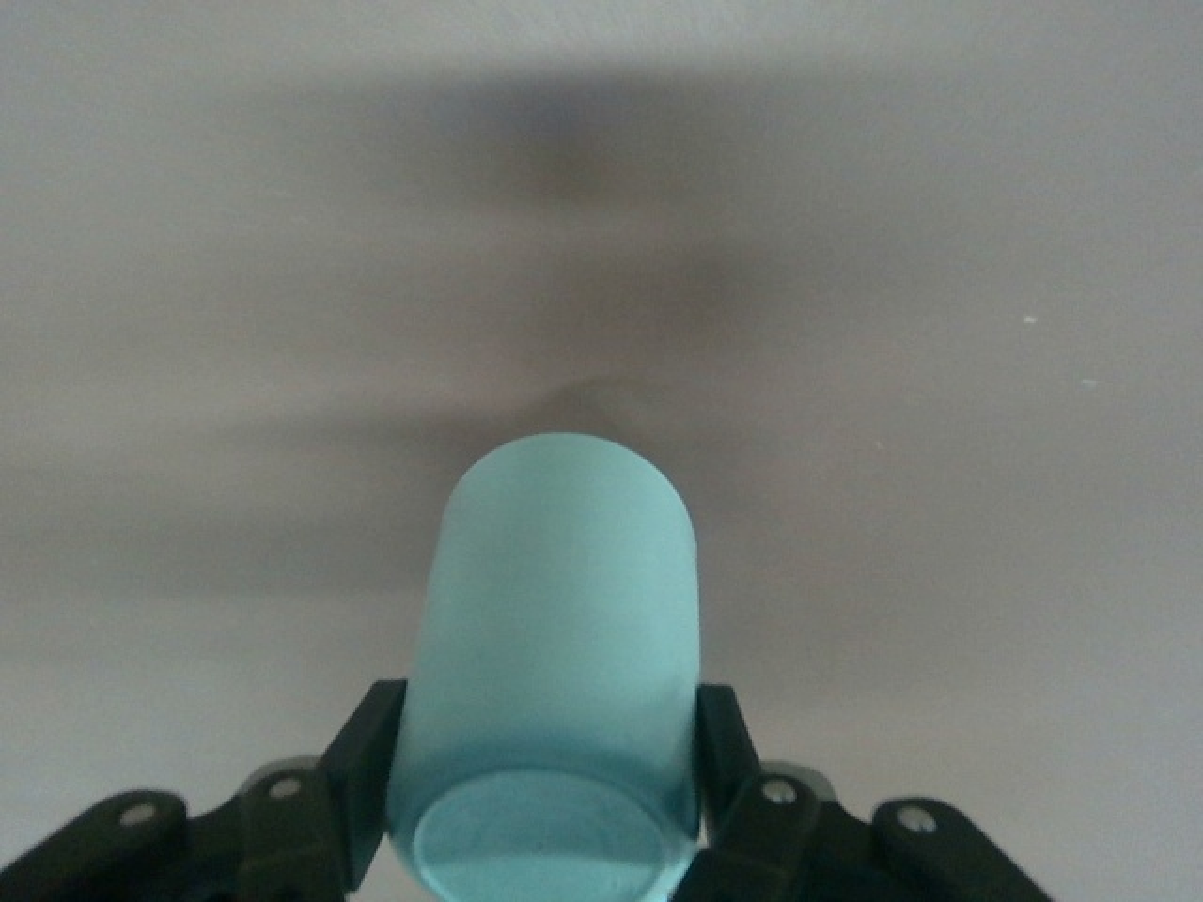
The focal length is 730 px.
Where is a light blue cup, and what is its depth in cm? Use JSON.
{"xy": [540, 784], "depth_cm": 12.0}
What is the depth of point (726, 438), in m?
0.24
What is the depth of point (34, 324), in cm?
22.7
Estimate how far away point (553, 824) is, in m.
0.12
